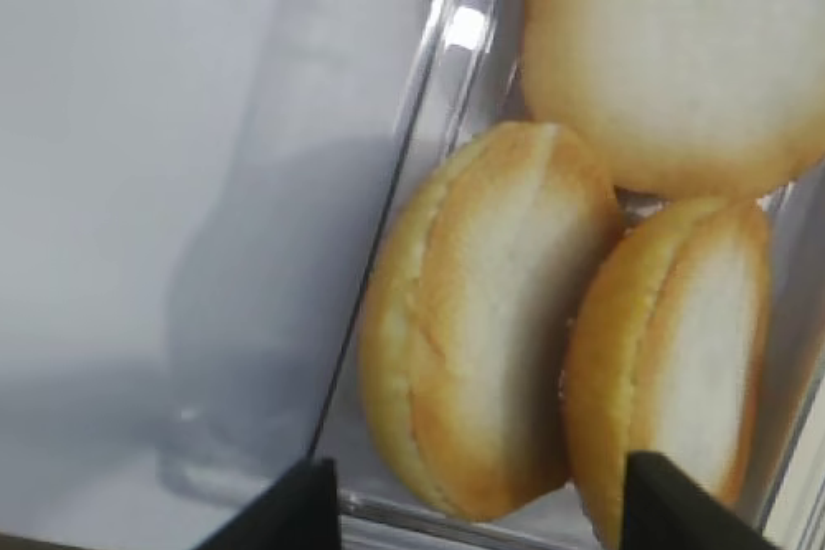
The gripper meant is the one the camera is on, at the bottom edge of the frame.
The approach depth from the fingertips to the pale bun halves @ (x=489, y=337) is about 0.06 meters.
